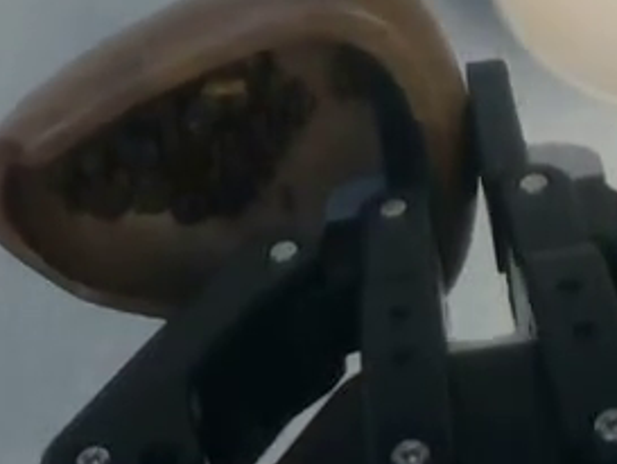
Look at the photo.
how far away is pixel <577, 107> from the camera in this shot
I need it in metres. roughly 0.423 m
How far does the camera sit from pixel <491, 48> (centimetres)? roughly 41.3 cm
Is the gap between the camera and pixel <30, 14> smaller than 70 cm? yes
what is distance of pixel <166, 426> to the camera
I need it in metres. roughly 0.156 m
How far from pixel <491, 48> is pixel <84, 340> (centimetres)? roughly 17.5 cm
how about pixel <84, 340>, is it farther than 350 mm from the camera yes
